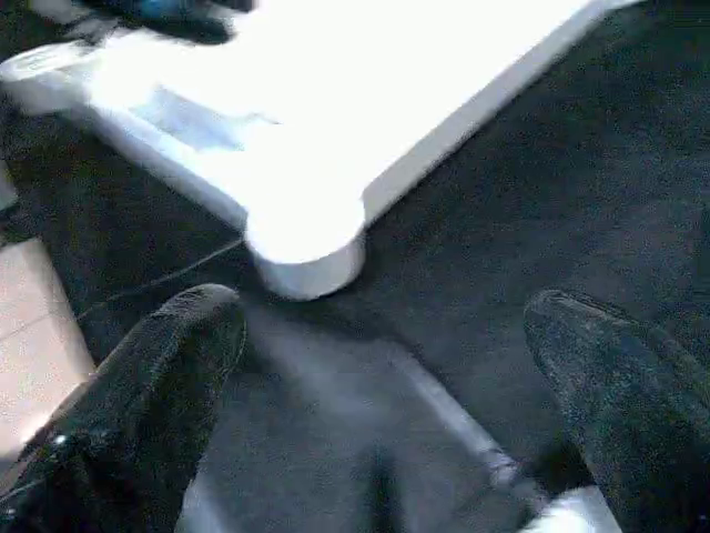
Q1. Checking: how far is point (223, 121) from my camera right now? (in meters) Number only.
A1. 0.341

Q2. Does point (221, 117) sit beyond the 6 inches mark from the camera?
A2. yes

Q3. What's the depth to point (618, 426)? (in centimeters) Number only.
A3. 7.0

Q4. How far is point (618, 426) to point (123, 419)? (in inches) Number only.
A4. 2.9

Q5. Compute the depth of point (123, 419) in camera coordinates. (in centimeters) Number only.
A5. 5.7

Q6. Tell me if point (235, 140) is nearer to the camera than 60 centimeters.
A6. yes

